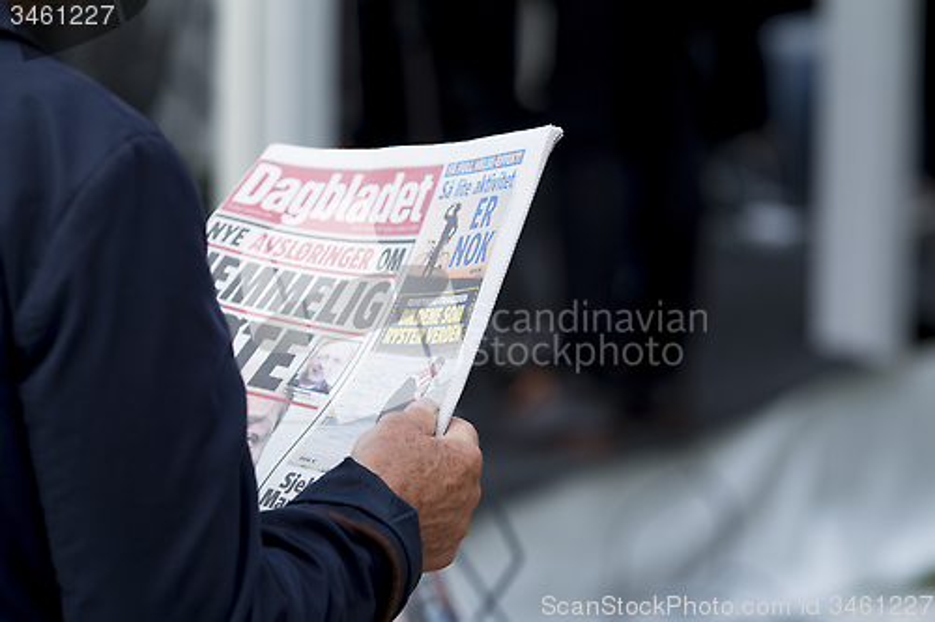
Need depth of the folded newspaper near (361,286) from the camera. Measure in centimeters. Reply in plain English.
It's 100.0 centimetres away.
What's the depth to the point at (144,348), in centimeters? Reply in plain English.
Roughly 74.7 centimetres from the viewpoint.
Taking depth into account, what's the distance between the point at (176,389) and the folded newspaper near (361,286), in centimeters? Reply in plain English.
My estimate is 26.6 centimetres.
Looking at this photo, what's the depth of the point at (152,223), in centimeters? Reply in plain English.
I'd say 75.3 centimetres.
what depth is the point at (176,389) at
Measure in centimeters. Reply in plain English.
It's 75.5 centimetres away.
